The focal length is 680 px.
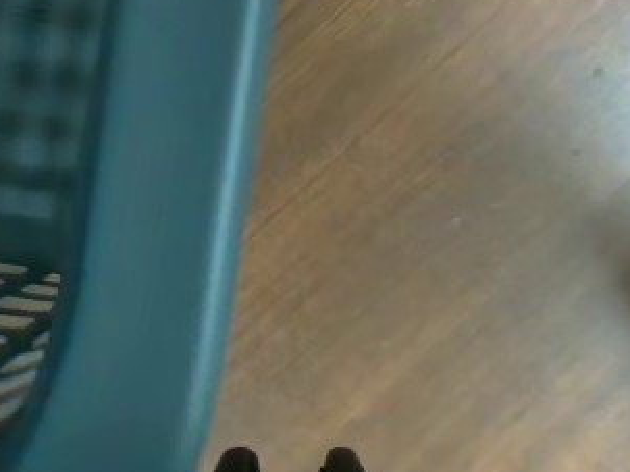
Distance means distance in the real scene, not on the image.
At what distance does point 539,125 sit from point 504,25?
5.4cm

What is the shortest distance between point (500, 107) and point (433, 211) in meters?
0.06

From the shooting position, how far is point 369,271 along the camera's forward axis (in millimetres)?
346

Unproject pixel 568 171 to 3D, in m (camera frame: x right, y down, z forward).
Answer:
(0.131, -0.033, 0.346)

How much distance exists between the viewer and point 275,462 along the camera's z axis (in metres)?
0.35

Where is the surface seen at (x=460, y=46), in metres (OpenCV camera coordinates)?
(0.074, -0.096, 0.344)

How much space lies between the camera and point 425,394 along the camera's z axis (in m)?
0.35

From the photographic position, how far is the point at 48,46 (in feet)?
1.03

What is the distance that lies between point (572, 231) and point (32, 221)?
26.7cm

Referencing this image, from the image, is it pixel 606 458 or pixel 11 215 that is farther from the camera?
pixel 606 458

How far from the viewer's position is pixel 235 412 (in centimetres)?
34.7

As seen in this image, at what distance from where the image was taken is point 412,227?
34.6cm

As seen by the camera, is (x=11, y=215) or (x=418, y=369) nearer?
(x=11, y=215)

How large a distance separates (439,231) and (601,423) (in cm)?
13.3

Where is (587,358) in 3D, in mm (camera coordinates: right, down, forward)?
(142, 64, 349)

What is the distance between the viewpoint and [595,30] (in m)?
0.34

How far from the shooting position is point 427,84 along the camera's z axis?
34.4 centimetres

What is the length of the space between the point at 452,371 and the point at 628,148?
0.481ft

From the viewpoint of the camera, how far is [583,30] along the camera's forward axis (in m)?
0.34

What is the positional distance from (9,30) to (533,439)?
0.33 metres
